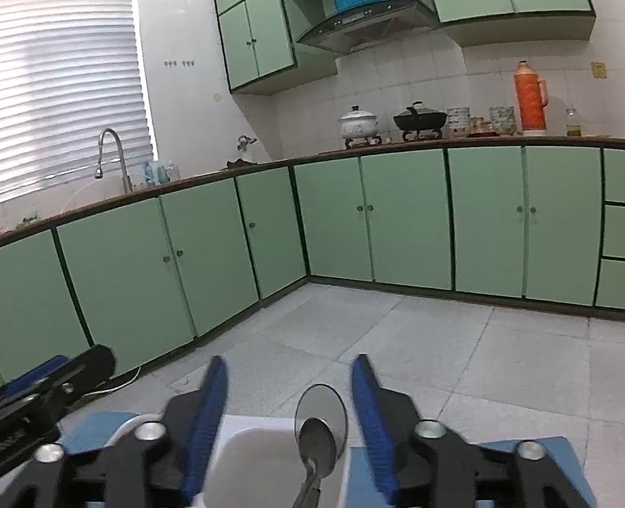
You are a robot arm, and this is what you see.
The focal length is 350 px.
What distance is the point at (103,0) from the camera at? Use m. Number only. 1.48
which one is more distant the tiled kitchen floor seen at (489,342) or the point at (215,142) point at (215,142)
